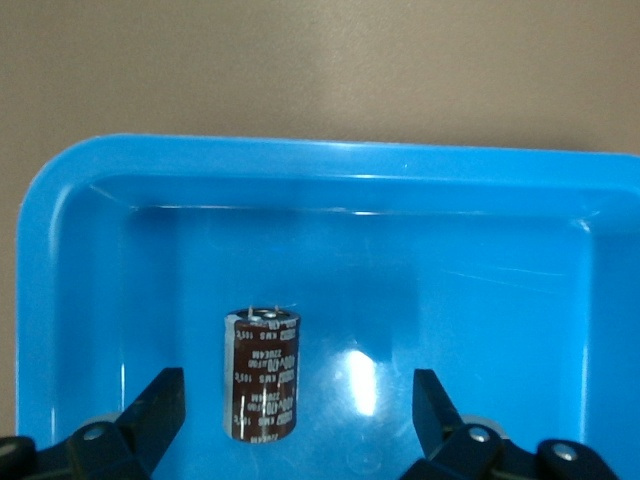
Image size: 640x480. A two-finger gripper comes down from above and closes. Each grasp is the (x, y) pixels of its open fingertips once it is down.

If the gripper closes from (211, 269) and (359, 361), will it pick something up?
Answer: No

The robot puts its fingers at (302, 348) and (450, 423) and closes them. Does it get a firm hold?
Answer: No

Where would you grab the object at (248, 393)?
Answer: [[201, 362], [322, 366]]

